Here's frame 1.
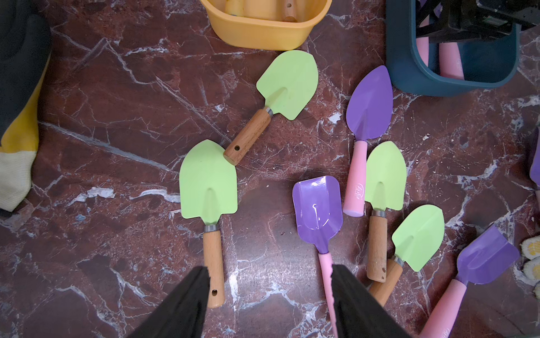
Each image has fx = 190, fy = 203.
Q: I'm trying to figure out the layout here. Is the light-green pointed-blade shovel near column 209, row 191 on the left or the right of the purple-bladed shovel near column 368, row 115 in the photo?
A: Left.
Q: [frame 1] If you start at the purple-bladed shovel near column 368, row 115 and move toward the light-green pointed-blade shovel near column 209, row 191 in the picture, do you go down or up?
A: Down.
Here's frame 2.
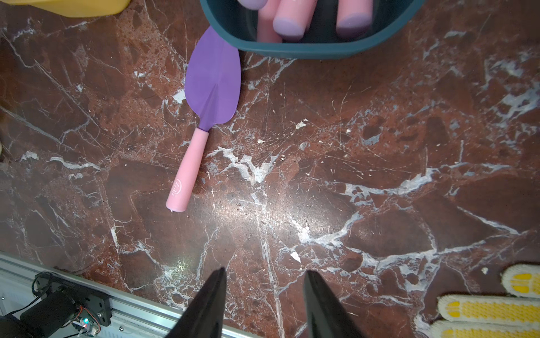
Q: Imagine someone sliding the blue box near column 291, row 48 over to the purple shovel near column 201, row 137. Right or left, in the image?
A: Left.
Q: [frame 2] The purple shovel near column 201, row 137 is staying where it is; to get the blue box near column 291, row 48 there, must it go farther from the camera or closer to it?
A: Farther.
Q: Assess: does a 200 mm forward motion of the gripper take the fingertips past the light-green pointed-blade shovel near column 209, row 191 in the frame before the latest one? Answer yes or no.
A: Yes.
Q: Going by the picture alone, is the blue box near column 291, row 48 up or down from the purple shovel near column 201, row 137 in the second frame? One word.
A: Up.
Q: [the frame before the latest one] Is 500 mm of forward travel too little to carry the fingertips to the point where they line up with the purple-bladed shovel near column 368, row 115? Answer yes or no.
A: No.
